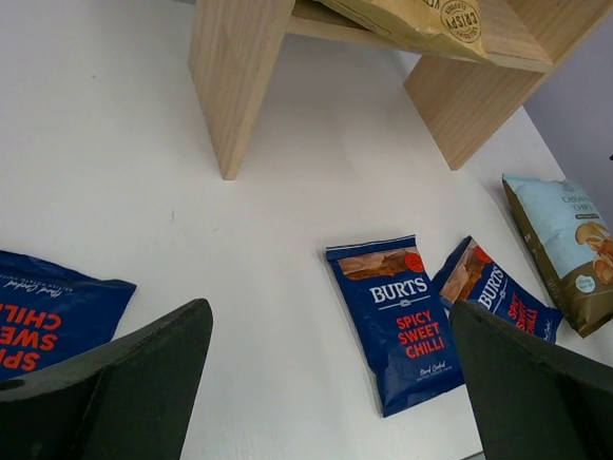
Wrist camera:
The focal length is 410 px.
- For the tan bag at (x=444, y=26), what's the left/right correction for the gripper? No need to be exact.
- 98 millimetres right, approximately.
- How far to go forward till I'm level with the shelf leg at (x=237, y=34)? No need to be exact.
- 334 millimetres or so.
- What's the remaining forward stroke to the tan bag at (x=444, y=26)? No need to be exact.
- 327 millimetres along the approach axis.
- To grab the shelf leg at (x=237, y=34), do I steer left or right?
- Should be left.
